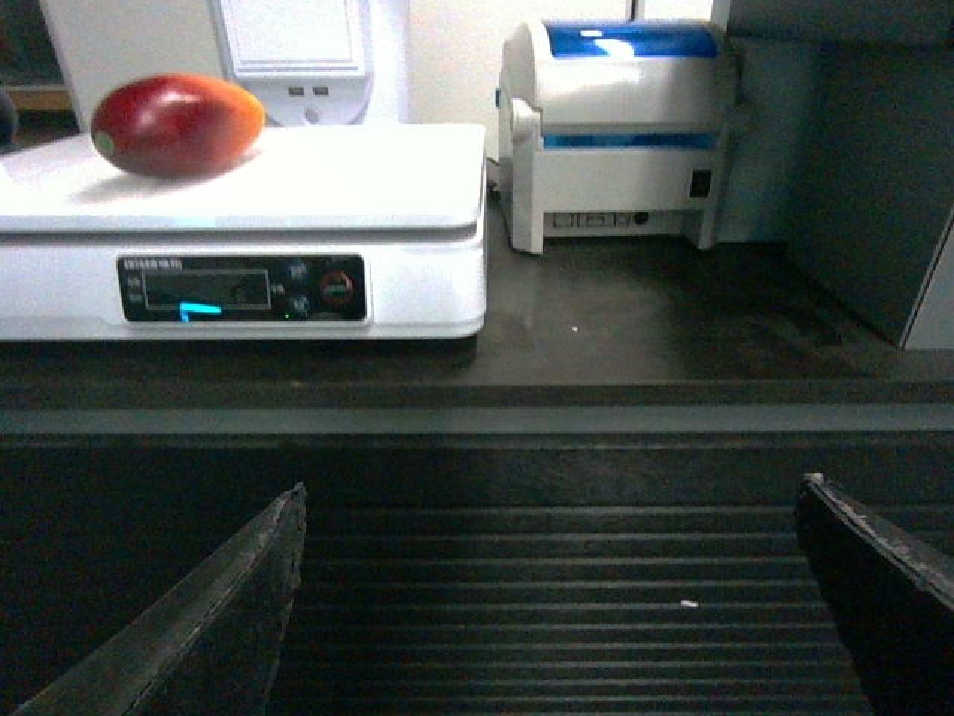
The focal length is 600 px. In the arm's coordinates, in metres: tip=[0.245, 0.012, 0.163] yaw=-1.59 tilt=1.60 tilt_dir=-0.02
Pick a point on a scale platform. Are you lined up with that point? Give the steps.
Scale platform: at (343, 231)
Where the gripper would land if lowered vertically: below the picture
Error right in the picture ≈ -0.087 m
Error up in the picture ≈ 0.230 m
Picture right, in the arm's axes = (cos(yaw), sin(yaw)) = (cos(-1.59), sin(-1.59)) = (-0.019, -1.000)
Picture up, in the arm's axes = (-sin(yaw), cos(yaw)) = (1.000, -0.019)
Move = error right · picture right + error up · picture up = -0.087 · (-0.019, -1.000) + 0.230 · (1.000, -0.019) = (0.232, 0.083) m
Goal = tip + move = (0.245, 0.012) + (0.232, 0.083) = (0.477, 0.095) m
Distance to move = √(0.232² + 0.083²) = 0.246 m
Lined up (within 0.02 m)? 0.246 ≥ 0.02, so no
